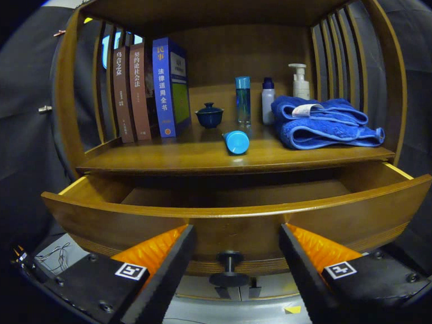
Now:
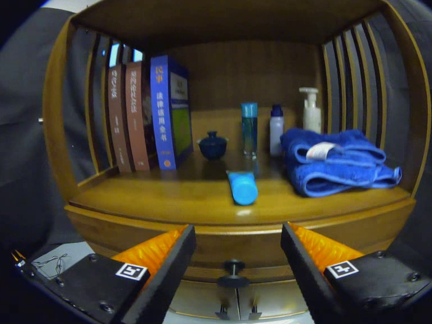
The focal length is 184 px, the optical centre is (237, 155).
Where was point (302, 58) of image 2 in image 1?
[292, 38]
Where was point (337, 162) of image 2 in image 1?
[320, 118]
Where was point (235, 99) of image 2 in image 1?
[229, 75]
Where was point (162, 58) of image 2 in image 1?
[163, 40]
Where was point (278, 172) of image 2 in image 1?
[270, 136]
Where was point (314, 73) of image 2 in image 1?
[303, 51]
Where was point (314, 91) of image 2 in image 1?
[302, 66]
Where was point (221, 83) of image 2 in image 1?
[216, 62]
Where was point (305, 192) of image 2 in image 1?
[293, 145]
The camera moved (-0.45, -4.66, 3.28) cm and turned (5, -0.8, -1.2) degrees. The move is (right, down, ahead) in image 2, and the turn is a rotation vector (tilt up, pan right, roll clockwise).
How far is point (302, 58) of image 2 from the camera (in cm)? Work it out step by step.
Same point in image 1: (292, 38)
Lens distortion: too large to triangulate
Depth by eye ≈ 42.5 cm
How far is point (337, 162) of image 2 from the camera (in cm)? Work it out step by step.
Same point in image 1: (320, 118)
Lens distortion: too large to triangulate
Depth by eye ≈ 21.3 cm
